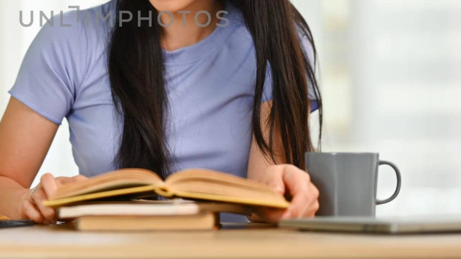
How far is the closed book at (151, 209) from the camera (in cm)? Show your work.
Edge pixels: (57, 212), (244, 207)
Physical size: about 23.5 cm
Apparent size = sqrt((244 - 57)^2 + (212 - 207)^2) = 187 px
Focal length: about 1890 px
Depth = focal length * physical size / apparent size = 1890 * 23.5 / 187 = 237.5 cm
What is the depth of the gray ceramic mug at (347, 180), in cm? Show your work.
Edge pixels: (309, 177), (401, 177)
Physical size: about 12.3 cm
Apparent size = 401 - 309 = 92 px
Depth = focal length * physical size / apparent size = 1890 * 12.3 / 92 = 252.7 cm
